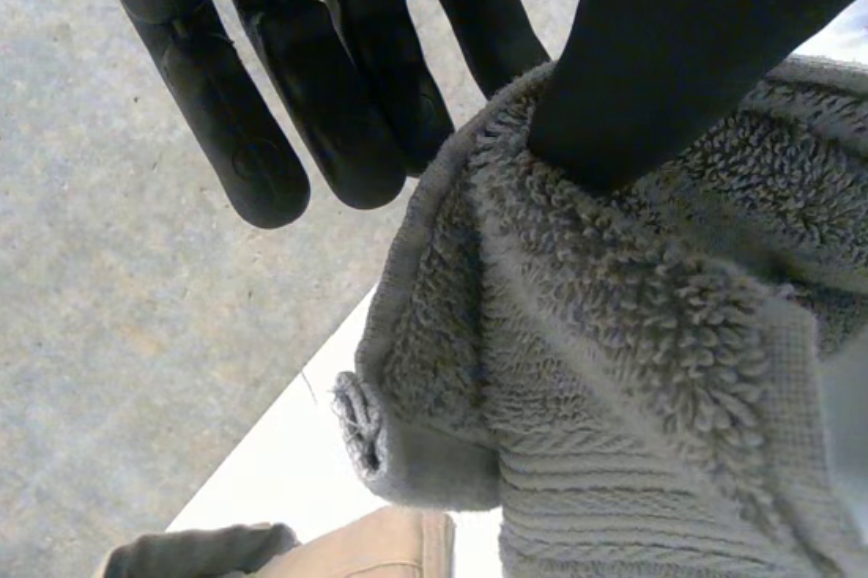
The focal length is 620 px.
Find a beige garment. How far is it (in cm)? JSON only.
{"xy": [396, 542], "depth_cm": 30.5}
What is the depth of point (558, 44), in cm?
79.8
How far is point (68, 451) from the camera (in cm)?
59.9
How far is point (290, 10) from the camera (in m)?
0.13
